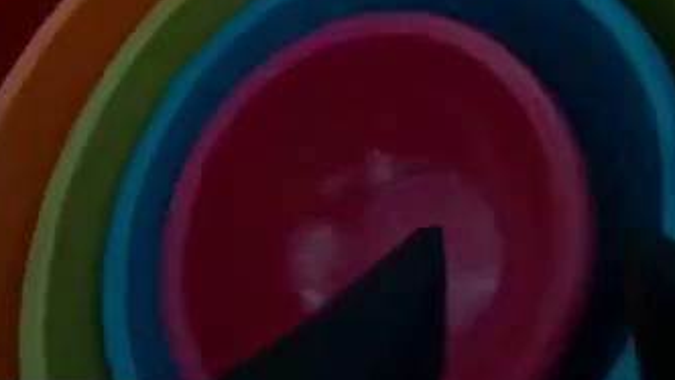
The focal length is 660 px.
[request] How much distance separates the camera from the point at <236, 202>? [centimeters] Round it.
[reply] About 19 cm.
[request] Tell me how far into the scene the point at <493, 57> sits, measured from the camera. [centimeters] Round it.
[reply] About 15 cm.
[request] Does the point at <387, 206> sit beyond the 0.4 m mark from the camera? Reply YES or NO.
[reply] NO.
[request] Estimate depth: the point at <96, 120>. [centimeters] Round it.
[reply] About 20 cm.
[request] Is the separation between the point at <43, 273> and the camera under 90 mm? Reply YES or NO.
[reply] NO.
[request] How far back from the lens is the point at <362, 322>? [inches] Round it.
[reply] About 3 in.
